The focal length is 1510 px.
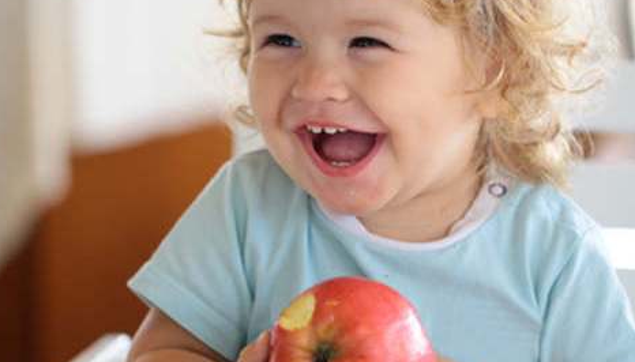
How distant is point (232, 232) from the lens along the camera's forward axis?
1.06 metres

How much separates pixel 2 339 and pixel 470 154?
138 centimetres

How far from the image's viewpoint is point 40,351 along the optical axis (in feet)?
7.54

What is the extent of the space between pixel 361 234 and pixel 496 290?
0.33ft

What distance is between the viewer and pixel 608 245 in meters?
1.07

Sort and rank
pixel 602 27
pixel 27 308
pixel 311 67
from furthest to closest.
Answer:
1. pixel 27 308
2. pixel 602 27
3. pixel 311 67

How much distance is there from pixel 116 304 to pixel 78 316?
88 millimetres

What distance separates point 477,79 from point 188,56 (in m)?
1.50

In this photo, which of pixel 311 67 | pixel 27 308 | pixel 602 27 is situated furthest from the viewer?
pixel 27 308

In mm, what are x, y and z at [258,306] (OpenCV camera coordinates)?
(-41, 88, 1057)

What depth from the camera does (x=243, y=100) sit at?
1.21m

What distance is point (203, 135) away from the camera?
102 inches

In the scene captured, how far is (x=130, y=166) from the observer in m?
2.40

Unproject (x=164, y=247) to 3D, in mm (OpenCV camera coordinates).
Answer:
(-107, 46, 1056)

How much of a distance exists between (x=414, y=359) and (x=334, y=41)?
0.71 ft

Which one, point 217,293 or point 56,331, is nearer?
point 217,293

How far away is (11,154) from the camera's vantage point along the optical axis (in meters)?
2.14

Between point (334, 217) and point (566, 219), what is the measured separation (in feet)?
0.53

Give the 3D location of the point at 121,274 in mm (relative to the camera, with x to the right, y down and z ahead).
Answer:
(-312, 149, 2419)

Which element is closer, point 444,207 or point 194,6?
point 444,207

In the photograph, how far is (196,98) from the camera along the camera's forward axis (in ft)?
8.36

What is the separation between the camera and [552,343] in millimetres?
1020

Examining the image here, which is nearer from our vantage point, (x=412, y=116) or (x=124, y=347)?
(x=412, y=116)
